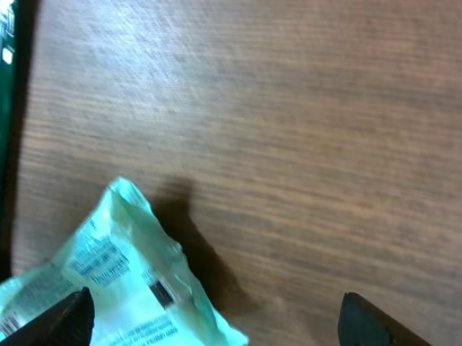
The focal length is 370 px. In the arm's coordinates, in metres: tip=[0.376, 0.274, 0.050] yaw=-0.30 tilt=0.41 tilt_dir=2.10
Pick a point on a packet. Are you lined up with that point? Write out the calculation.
Packet: at (163, 330)
Spot straight below the gripper: (260, 238)
Error right in the picture ≈ -0.031 m
Error up in the picture ≈ -0.032 m
Picture right, in the arm's axes = (cos(yaw), sin(yaw)) = (cos(-0.30), sin(-0.30)) = (0.955, -0.296)
Picture up, in the arm's axes = (-sin(yaw), cos(yaw)) = (0.296, 0.955)
Move = error right × picture right + error up × picture up = -0.031 × (0.955, -0.296) + (-0.032) × (0.296, 0.955) = (-0.039, -0.021) m
Goal = tip + move = (0.376, 0.274) + (-0.039, -0.021) = (0.337, 0.253) m
Distance to move = √((-0.039)² + (-0.021)²) = 0.044 m
Lined up (within 0.02 m)? 0.044 ≥ 0.02, so no
